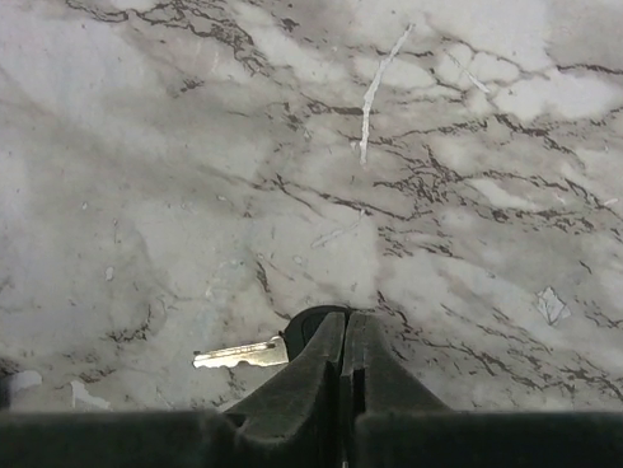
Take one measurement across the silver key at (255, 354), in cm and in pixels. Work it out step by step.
Actual span ~ 2.9 cm
Edge pixels: (203, 367), (285, 348)
Apparent span = sqrt((285 - 203)**2 + (367 - 348)**2) = 84 px
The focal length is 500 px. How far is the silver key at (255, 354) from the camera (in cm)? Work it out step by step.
Distance = focal length * actual span / apparent span = 500 * 2.9 / 84 = 17.3 cm
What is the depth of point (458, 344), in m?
0.156
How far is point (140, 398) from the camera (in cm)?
17.0
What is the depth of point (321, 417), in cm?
7.5
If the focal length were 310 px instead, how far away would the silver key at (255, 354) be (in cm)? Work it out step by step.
Distance = focal length * actual span / apparent span = 310 * 2.9 / 84 = 10.7 cm
